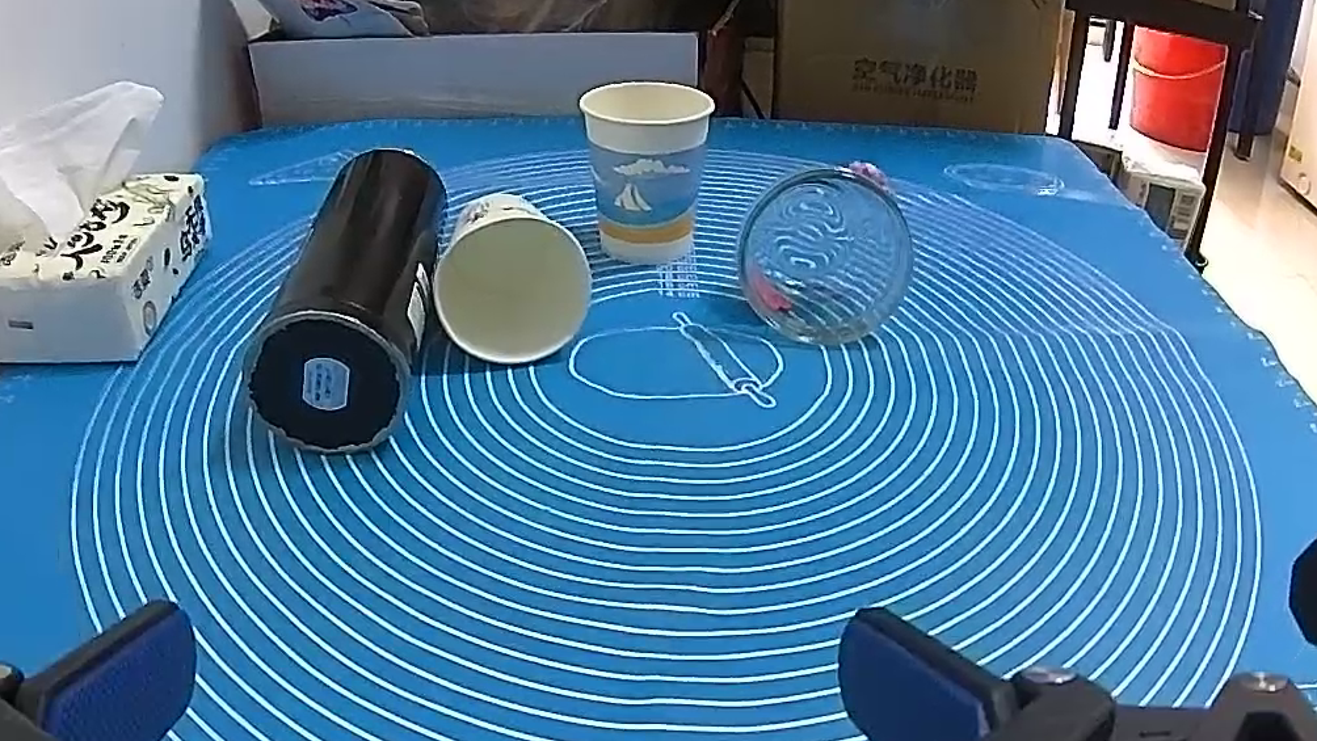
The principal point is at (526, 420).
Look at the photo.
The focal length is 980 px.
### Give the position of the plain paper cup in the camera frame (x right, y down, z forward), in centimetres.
(-0.6, -4.3, 43.3)

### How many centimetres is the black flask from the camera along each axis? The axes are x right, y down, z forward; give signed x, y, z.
(-6.9, -3.0, 38.1)

